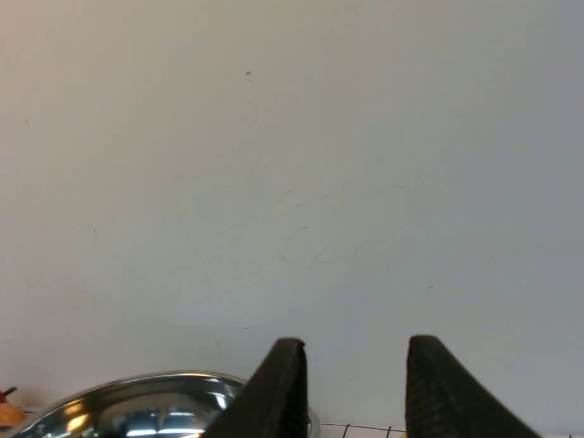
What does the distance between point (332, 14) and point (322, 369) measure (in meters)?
0.38

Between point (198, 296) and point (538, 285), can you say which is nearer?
point (538, 285)

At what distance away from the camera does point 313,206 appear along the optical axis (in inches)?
23.51

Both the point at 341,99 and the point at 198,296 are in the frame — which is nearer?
the point at 341,99

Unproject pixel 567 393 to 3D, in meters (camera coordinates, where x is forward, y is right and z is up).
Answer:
(0.580, 0.289, -0.183)

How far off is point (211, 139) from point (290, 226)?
0.12m

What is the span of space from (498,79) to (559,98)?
0.06m

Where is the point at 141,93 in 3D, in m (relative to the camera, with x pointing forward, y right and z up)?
(0.614, -0.156, 0.131)

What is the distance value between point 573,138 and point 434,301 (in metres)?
0.21

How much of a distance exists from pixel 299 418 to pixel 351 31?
0.49 m

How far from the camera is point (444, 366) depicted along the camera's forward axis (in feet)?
0.32

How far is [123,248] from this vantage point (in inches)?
26.46

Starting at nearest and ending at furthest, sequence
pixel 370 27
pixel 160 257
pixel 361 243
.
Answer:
pixel 370 27
pixel 361 243
pixel 160 257

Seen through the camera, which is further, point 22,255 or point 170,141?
point 22,255

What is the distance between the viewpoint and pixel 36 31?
2.063 ft

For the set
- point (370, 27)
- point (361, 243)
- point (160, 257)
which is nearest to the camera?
point (370, 27)

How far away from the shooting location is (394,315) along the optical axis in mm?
606

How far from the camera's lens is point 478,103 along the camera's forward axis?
0.53 meters

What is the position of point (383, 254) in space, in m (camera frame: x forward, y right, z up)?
(0.591, 0.095, -0.037)

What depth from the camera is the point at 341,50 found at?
549 mm

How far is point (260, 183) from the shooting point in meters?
0.61

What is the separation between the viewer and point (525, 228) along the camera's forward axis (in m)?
0.55

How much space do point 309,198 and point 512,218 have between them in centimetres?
20.5
